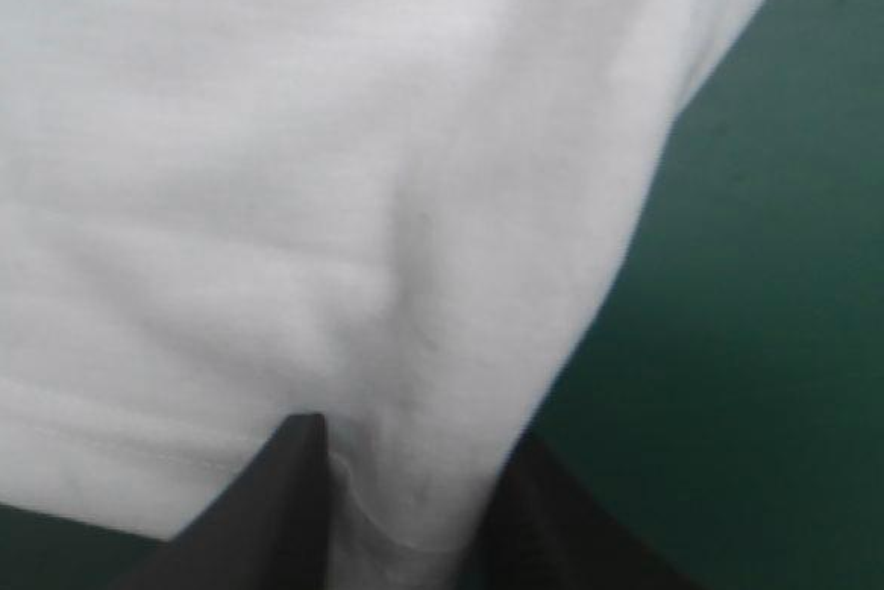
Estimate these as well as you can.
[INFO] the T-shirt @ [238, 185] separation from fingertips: 5.3 centimeters
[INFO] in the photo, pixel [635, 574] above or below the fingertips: below
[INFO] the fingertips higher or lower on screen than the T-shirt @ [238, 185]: lower
